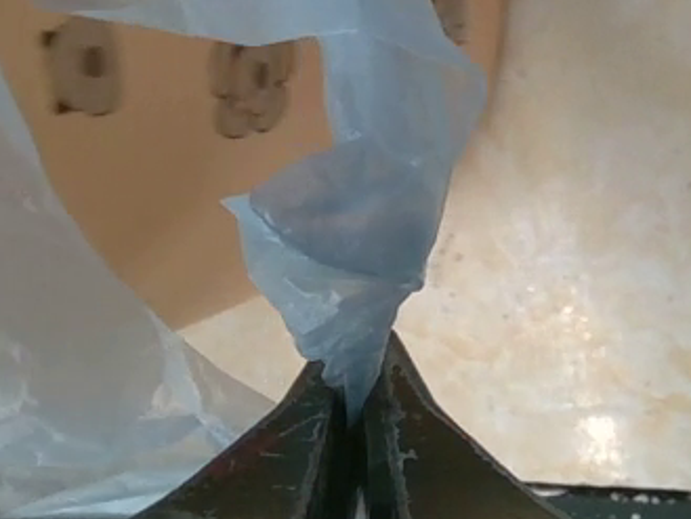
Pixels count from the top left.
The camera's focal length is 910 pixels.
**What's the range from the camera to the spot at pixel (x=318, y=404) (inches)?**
around 4 inches

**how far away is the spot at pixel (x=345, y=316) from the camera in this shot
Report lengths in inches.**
around 5 inches

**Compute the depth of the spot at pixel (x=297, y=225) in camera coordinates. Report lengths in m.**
around 0.13 meters

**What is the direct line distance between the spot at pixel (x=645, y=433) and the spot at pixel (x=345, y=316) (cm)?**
around 23 centimeters

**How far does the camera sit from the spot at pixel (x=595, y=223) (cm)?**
around 32 centimeters

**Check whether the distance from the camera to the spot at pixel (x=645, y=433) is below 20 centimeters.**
no

